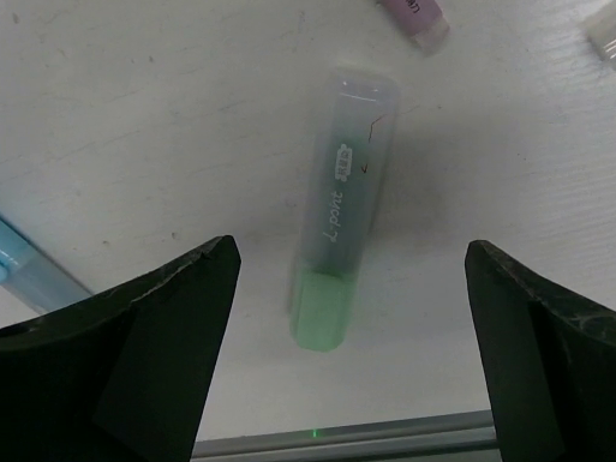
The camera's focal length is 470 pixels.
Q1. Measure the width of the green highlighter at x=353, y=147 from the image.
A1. The green highlighter at x=353, y=147: about 1.0 in.

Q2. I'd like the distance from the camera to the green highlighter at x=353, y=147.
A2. The green highlighter at x=353, y=147 sits about 6.2 in away.

